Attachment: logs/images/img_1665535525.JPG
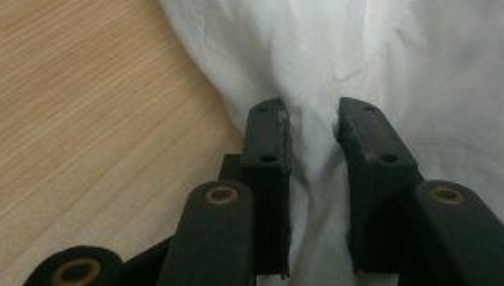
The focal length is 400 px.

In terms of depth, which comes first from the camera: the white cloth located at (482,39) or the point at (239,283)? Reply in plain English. Going with the point at (239,283).
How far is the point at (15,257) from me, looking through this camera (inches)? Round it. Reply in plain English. The camera is 5 inches from the point at (15,257).
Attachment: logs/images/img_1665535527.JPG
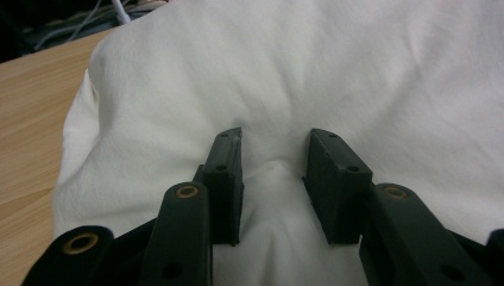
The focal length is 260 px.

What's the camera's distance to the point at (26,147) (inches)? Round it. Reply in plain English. 8 inches from the camera.
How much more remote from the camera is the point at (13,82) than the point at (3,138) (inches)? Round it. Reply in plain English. The gap is 2 inches.
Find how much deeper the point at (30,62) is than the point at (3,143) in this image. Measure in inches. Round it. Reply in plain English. 3 inches, approximately.
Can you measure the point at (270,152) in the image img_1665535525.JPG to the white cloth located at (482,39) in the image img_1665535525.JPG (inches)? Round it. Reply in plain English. approx 5 inches
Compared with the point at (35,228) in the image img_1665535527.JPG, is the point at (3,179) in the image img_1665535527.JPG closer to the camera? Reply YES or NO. NO
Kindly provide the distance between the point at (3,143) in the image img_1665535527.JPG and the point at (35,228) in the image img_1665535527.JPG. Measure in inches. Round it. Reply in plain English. It comes to 4 inches.
